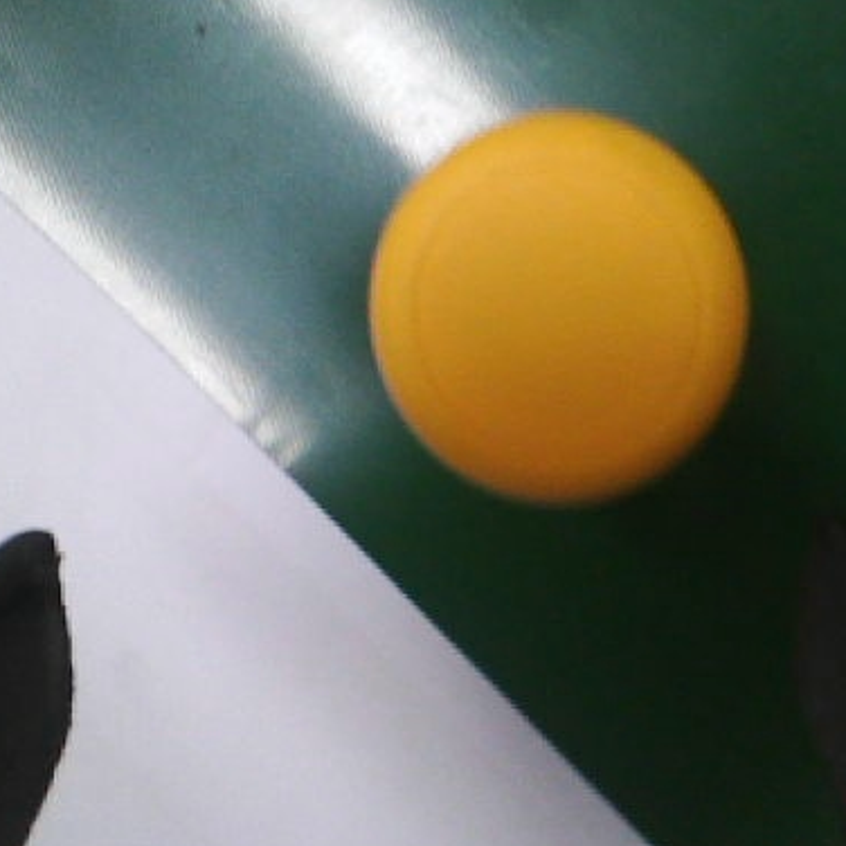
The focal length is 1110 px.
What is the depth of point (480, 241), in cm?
9.0
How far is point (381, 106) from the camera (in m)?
0.187
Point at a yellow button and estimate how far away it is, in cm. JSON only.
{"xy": [561, 289], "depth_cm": 8.9}
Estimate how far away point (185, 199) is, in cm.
19.2
